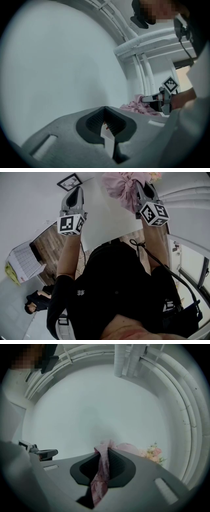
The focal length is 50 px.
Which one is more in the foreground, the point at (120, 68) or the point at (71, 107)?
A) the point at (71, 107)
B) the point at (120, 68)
A
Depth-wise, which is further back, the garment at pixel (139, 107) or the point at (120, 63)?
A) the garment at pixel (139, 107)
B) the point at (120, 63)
B
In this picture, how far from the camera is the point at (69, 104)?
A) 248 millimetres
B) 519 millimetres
A
